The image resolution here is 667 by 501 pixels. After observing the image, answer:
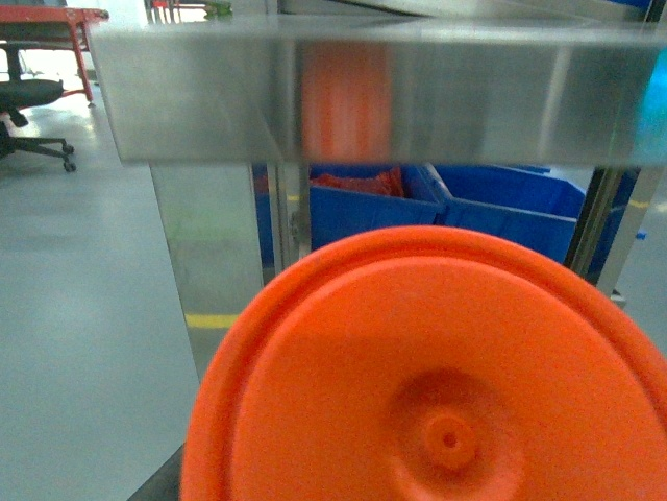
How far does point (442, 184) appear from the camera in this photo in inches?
37.11

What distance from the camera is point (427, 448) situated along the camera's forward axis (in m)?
0.074

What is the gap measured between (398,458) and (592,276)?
0.877 metres

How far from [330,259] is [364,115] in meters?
0.107

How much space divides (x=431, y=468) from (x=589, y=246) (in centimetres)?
87.9

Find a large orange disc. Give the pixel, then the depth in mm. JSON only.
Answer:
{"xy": [438, 377], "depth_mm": 78}

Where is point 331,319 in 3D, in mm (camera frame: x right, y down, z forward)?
(-2, 11, 77)

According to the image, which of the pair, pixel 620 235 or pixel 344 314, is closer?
pixel 344 314

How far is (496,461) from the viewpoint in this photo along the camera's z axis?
73mm

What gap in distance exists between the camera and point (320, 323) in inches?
3.02

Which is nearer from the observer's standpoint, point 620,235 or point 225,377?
point 225,377

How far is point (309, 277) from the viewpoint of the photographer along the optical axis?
0.080 m

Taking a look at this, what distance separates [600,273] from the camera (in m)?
0.783

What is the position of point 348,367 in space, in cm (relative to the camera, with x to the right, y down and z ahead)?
(0.2, 2.0, 7.6)

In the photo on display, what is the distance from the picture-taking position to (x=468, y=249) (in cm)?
7.8

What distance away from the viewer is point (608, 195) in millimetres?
759

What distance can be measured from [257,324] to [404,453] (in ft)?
0.116

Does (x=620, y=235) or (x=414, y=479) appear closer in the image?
(x=414, y=479)
